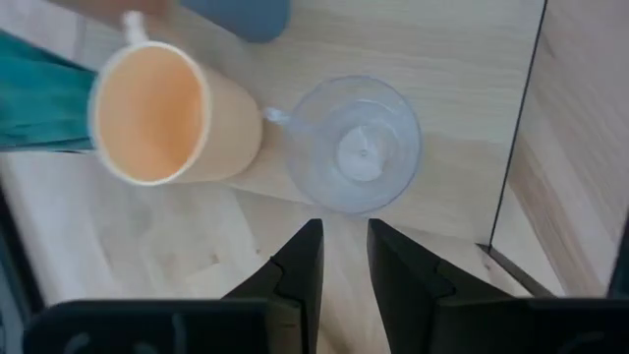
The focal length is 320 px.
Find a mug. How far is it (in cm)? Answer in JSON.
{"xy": [162, 113], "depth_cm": 23.3}
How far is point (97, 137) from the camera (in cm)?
19.4
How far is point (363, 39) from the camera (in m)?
0.24
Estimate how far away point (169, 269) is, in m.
0.34
